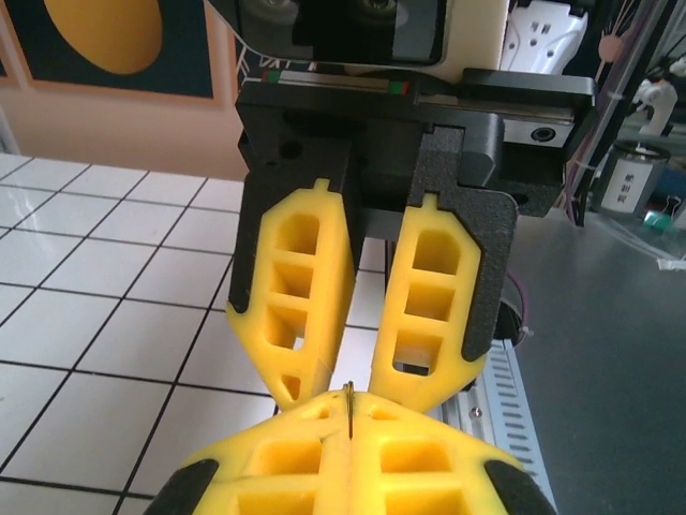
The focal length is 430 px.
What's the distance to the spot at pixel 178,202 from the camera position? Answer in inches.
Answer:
Approximately 25.3 inches.
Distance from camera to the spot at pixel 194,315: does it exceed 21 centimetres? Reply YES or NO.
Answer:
YES
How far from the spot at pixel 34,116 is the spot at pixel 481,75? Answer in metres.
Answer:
It's about 0.879 metres.
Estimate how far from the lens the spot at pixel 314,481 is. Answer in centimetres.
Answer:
The depth is 6.0 centimetres.
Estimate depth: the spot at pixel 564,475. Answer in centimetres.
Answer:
35.8 centimetres or so.
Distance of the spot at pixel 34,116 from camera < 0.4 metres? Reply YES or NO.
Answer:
NO
